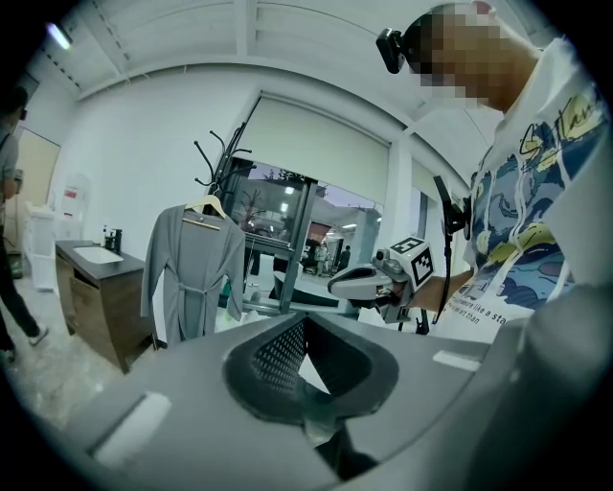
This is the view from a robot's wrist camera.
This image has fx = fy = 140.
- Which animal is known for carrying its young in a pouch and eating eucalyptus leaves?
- That is the koala.
- Work out how far the black rack hooks at (213,174) is from the camera's viewpoint. No need to be exact. Answer in a sentence.
- From the look of it, the black rack hooks at (213,174) are 647 mm from the camera.
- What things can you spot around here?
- I can see a grey robe on a hanger, a black coat rack, a wooden cabinet with a sink and black tap, a window with a blind, a device with square markers, and two people.
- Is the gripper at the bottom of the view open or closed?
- The gripper looks open, with a gap between its dark jaws.
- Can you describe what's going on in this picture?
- In a bright white room, a person wearing a head-mounted device and a patterned top stands on the right near a handheld device with black-and-white markers, while clothing hangs from a rack near a window and another person stands at the far left.
